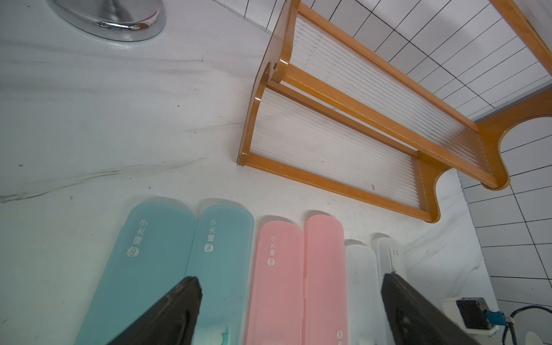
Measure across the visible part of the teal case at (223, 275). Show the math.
Real size: about 7.5 cm
Edges: (186, 273), (248, 277)
Size in pixels = sqrt((248 - 186)^2 + (277 - 273)^2) = 62 px
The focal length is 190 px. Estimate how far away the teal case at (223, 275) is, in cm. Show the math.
Distance = focal length * real size / size in pixels = 190 * 7.5 / 62 = 23.0 cm
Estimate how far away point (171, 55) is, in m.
0.328
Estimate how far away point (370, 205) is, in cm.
43.1
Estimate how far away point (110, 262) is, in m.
0.202
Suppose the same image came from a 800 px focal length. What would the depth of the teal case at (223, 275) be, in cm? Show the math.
Distance = focal length * real size / size in pixels = 800 * 7.5 / 62 = 96.8 cm
